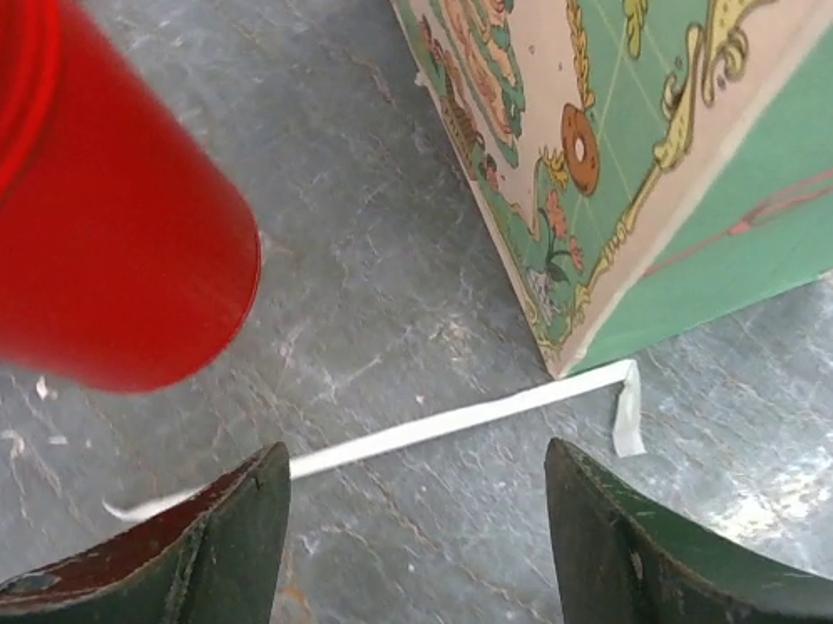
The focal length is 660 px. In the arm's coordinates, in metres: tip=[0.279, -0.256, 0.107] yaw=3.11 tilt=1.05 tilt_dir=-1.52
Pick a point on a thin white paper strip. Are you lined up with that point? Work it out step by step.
Thin white paper strip: pixel (407, 434)
Spot straight below the gripper: (459, 469)
Offset right in the picture ~ -0.019 m
Offset up in the picture ~ 0.013 m
Picture right, in the arm's axes = (cos(yaw), sin(yaw)) = (cos(3.11), sin(3.11)) = (-1.000, 0.032)
Picture up, in the arm's axes = (-sin(yaw), cos(yaw)) = (-0.032, -1.000)
Move = offset right * picture right + offset up * picture up = -0.019 * (-1.000, 0.032) + 0.013 * (-0.032, -1.000) = (0.019, -0.014) m
New position = tip + move = (0.279, -0.256) + (0.019, -0.014) = (0.298, -0.270) m
Length of the move = sqrt(0.019**2 + (-0.014)**2) = 0.024 m
Lined up (within 0.02 m)? 0.024 >= 0.02, so no
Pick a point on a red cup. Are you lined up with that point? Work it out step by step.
Red cup: pixel (66, 236)
Spot straight below the gripper: (459, 469)
Offset right in the picture ~ -0.086 m
Offset up in the picture ~ 0.054 m
Picture right, in the arm's axes = (cos(yaw), sin(yaw)) = (cos(3.11), sin(3.11)) = (-1.000, 0.032)
Picture up, in the arm's axes = (-sin(yaw), cos(yaw)) = (-0.032, -1.000)
Move = offset right * picture right + offset up * picture up = -0.086 * (-1.000, 0.032) + 0.054 * (-0.032, -1.000) = (0.084, -0.057) m
New position = tip + move = (0.279, -0.256) + (0.084, -0.057) = (0.363, -0.313) m
Length of the move = sqrt(0.084**2 + (-0.057)**2) = 0.102 m
Lined up (within 0.02 m)? 0.102 >= 0.02, so no
